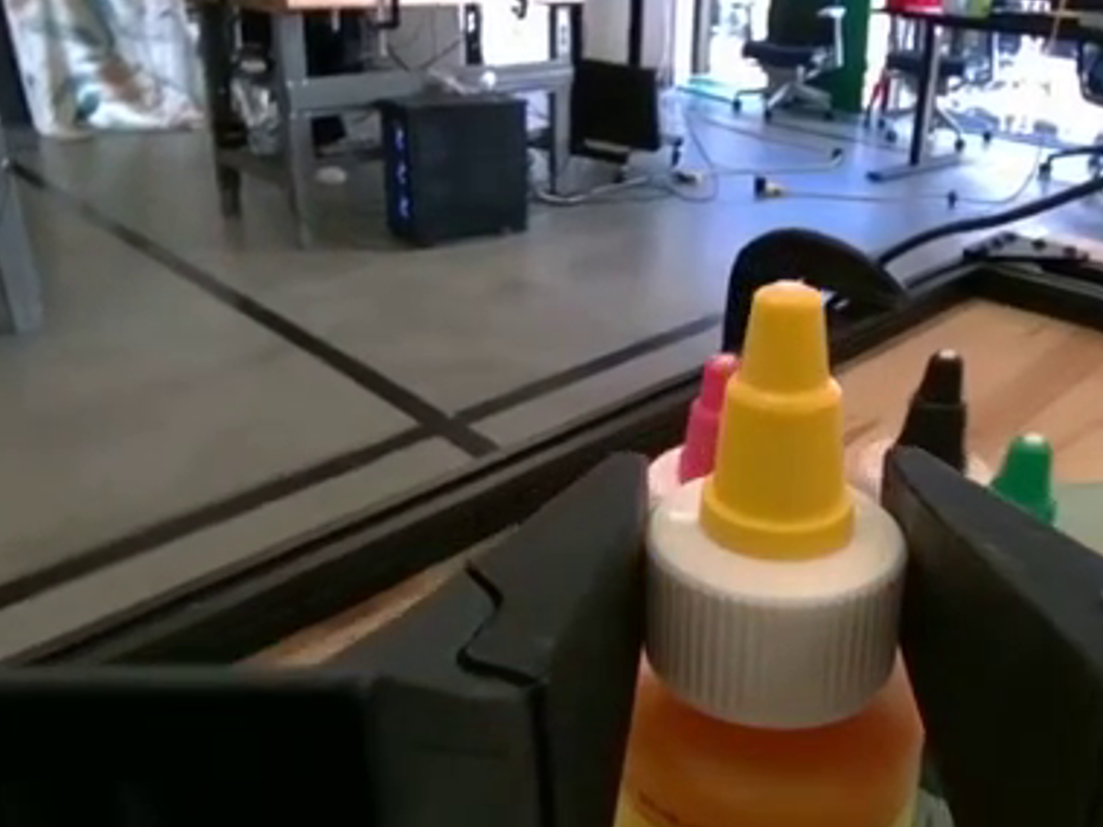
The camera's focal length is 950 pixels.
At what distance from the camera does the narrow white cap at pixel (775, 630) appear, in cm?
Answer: 8.5 centimetres
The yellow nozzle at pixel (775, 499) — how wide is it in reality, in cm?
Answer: 1.1 centimetres
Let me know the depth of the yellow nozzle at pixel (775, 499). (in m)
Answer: 0.089 metres
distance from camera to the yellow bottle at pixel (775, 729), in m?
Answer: 0.087 metres
